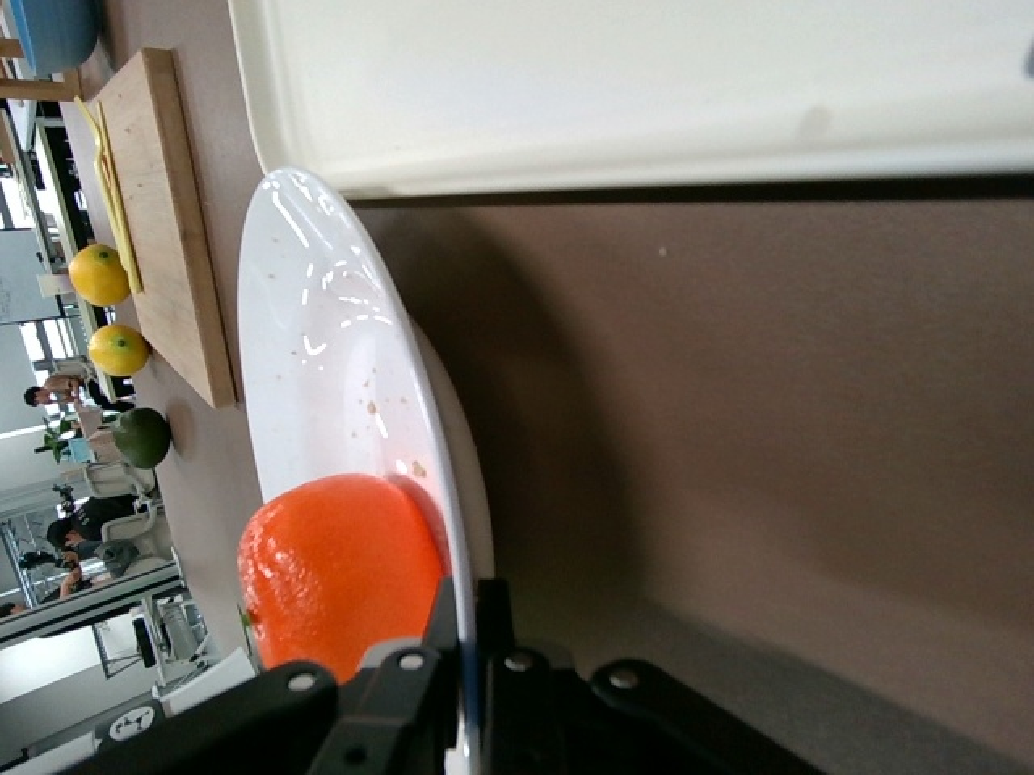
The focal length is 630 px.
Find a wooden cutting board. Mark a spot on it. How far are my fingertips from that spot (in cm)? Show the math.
Where the fingertips would meet: at (479, 617), depth ≈ 16.4 cm
Wooden cutting board: at (178, 305), depth ≈ 47.3 cm
Forward = object depth − fingertip depth = 47.3 − 16.4 = 30.9 cm
Right of the fingertips ≈ -25.0 cm
Down from the fingertips ≈ -12.4 cm
Straight-line distance = √(forward² + right² + down²) = √(30.9² + (-25.0)² + (-12.4)²) = 41.6 cm
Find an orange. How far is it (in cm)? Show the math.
Position in the image: (340, 564)
Edge pixels: (248, 613), (432, 538)
Span in the image = √((432 − 248)² + (613 − 538)²) = 199 px
Actual span ≈ 5.8 cm
Depth = focal length × actual span ÷ span in the image = 630 × 5.8 ÷ 199 = 18.4 cm
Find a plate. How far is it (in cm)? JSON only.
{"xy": [349, 394], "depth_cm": 24.7}
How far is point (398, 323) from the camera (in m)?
0.139
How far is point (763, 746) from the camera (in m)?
0.094
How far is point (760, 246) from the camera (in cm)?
10.8
